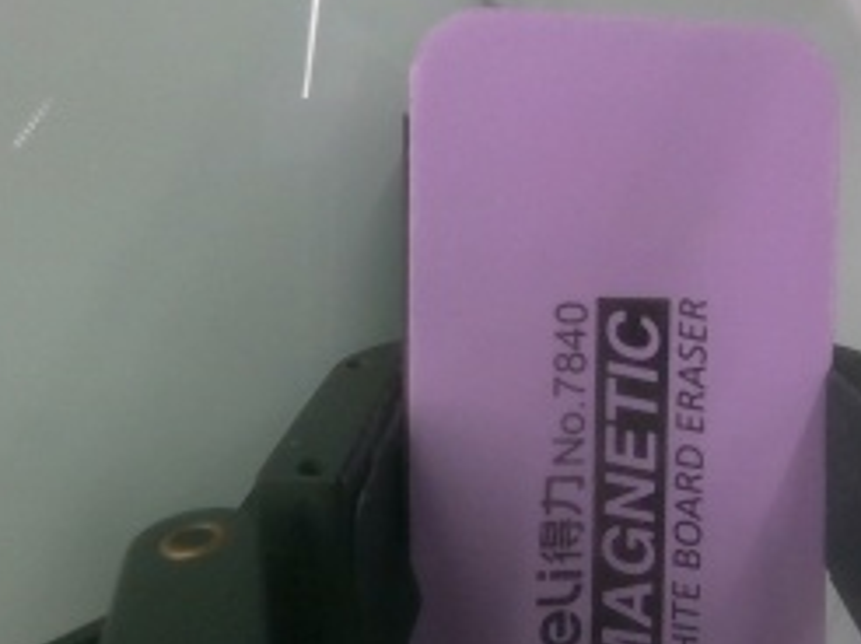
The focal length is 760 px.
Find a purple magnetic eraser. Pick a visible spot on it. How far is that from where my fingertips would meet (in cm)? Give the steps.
Where the fingertips would meet: pixel (597, 400), depth: about 11.4 cm
Purple magnetic eraser: pixel (621, 141), depth: about 8.1 cm
Ahead = object depth - fingertip depth = 8.1 - 11.4 = -3.3 cm
Right of the fingertips: about 0.0 cm
Down from the fingertips: about -3.0 cm
Distance = sqrt(ahead^2 + right^2 + down^2) = sqrt((-3.3)^2 + 0.0^2 + (-3.0)^2) = 4.5 cm
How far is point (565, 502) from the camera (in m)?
0.079
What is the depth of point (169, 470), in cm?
9.5
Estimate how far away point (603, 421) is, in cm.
8.0
